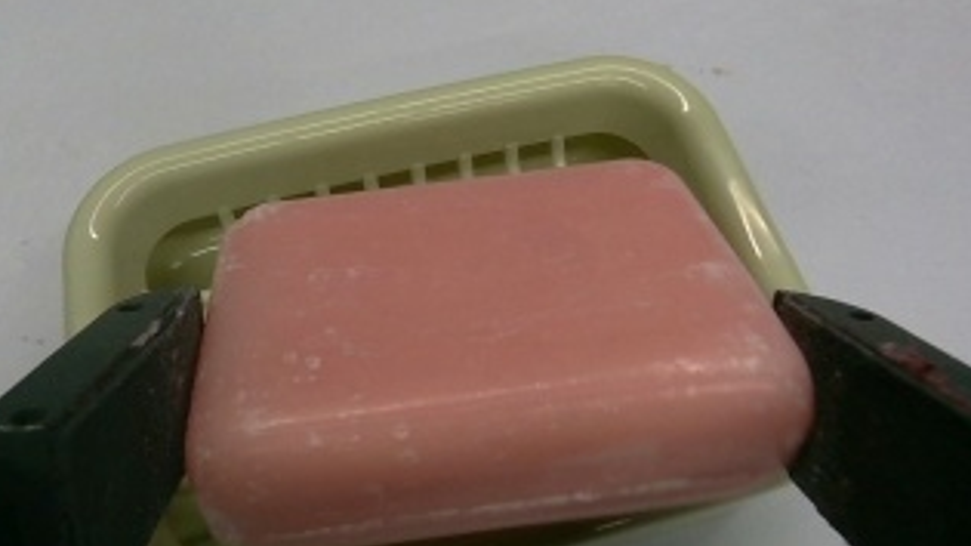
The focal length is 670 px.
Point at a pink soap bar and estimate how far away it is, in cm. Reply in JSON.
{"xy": [500, 359], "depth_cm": 7.7}
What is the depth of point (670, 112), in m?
0.126
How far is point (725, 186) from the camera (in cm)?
11.9
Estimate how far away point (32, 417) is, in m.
0.062
